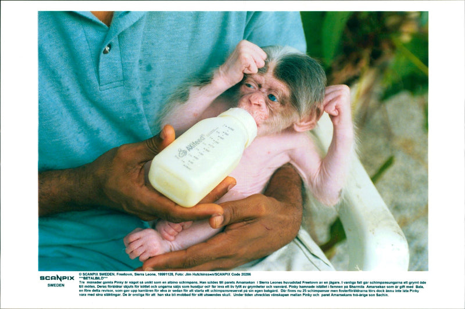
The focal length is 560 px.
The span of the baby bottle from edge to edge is 2.6 in.
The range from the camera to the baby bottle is 24.1 in.
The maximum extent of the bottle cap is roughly 1.7 in.
